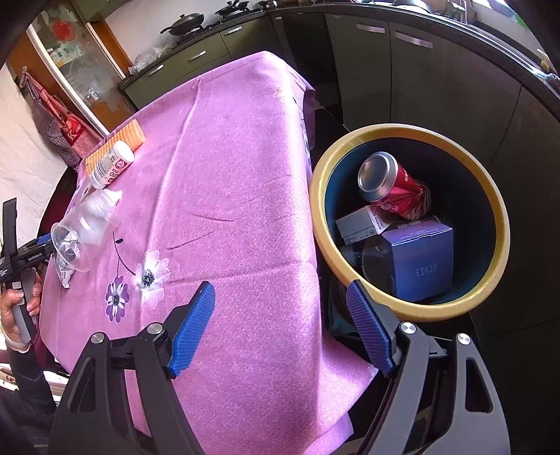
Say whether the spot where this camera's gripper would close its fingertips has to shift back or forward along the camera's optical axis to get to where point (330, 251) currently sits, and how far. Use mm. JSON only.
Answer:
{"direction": "forward", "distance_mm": 44}

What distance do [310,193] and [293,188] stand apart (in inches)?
1.89

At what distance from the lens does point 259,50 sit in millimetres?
1231

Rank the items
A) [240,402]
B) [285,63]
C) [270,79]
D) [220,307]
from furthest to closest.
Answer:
1. [285,63]
2. [270,79]
3. [220,307]
4. [240,402]

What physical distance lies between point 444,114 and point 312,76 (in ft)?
3.29

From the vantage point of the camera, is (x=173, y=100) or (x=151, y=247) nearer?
(x=151, y=247)

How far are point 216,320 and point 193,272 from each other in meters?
0.04

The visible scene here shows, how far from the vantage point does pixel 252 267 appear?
0.14m

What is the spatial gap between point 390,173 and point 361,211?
0.184 feet

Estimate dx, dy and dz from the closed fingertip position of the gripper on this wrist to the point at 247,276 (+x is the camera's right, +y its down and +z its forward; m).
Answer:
(-0.021, -0.007, 0.007)

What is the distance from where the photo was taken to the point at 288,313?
0.12 m

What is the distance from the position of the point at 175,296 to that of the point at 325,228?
13.5 centimetres

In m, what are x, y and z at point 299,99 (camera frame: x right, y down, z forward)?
(0.036, -0.225, 0.322)

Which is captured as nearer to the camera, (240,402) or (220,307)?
(240,402)

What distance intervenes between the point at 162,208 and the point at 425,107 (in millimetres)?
648

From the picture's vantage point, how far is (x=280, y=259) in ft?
0.44

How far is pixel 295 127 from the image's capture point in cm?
19.9

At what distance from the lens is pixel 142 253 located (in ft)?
0.58

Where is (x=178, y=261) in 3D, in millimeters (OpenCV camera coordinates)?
(-79, 24, 158)

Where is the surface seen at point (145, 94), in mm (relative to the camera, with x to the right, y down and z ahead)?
(-1058, -1087, 1220)

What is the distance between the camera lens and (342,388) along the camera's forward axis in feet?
0.42

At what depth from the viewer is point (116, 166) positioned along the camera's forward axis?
0.26 m

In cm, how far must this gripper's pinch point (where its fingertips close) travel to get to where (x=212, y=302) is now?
4.2

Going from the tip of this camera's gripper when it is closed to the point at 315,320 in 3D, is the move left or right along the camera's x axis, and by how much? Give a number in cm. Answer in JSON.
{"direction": "right", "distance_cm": 2.1}

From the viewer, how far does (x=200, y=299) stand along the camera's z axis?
0.316ft

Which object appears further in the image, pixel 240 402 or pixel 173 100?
pixel 173 100

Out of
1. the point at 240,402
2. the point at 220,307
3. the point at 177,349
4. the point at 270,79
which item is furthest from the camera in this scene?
the point at 270,79
